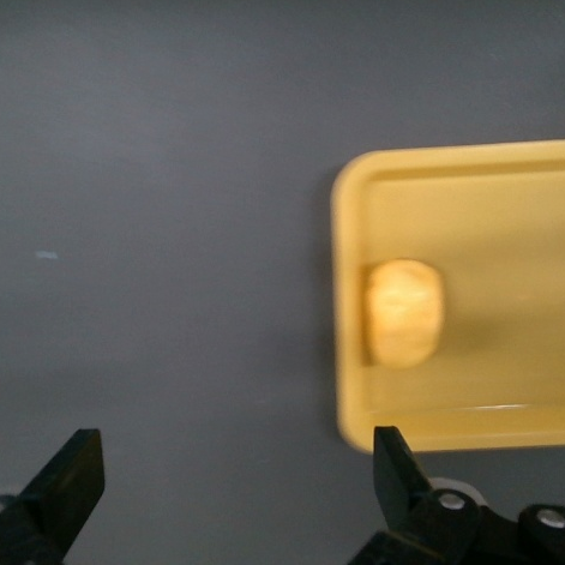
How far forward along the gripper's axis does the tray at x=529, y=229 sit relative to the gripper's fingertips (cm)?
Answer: approx. 23.6 cm
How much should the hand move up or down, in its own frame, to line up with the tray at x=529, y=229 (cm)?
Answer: up 8.6 cm
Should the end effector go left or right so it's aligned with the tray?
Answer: right
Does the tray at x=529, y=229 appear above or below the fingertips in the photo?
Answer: above
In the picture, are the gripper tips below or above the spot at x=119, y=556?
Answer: above
